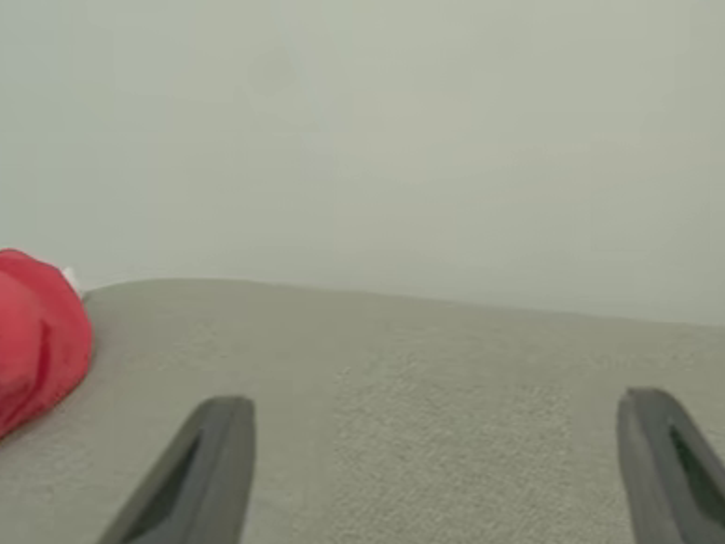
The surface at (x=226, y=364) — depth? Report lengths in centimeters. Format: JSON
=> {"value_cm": 46.5}
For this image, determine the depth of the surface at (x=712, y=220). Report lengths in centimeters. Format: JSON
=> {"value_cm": 57.0}
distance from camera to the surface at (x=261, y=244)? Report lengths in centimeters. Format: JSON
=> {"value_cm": 83.2}
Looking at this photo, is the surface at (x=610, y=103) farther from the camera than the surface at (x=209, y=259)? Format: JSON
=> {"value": false}
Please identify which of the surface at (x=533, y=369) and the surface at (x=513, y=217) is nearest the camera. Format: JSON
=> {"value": "surface at (x=533, y=369)"}
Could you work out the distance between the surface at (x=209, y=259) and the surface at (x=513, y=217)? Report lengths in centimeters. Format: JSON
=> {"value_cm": 33.8}
